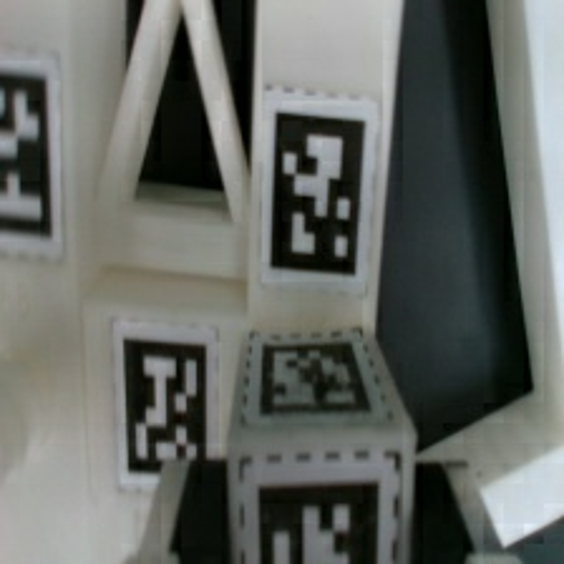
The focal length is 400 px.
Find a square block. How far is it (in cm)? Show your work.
Pixel: (321, 439)
Endpoints: (230, 446), (414, 446)
Size in the image = 414 - 230 = 184 px
True size ~ 3.0 cm
Distance = focal length * true size / size in the image = 400 * 3.0 / 184 = 6.5 cm
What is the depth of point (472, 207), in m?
0.187
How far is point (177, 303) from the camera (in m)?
0.101
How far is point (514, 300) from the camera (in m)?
0.193
